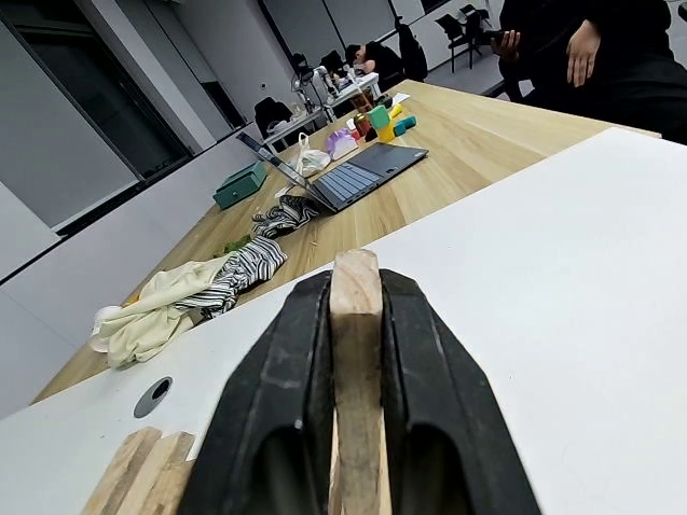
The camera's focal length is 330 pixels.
(1) What's the distance from my viewpoint to point x=544, y=155? Give it in cm. Just the number.
Solution: 47.4
(2) Which lies at a shorter distance from the camera: point x=378, y=488 or point x=248, y=218?
Solution: point x=378, y=488
(3) Tell me if point x=97, y=402 is farther away than point x=649, y=461. Return a boolean.
Solution: True
(4) Depth of point x=472, y=214 from the viewer? Give it in cm. Just the number.
Solution: 41.6
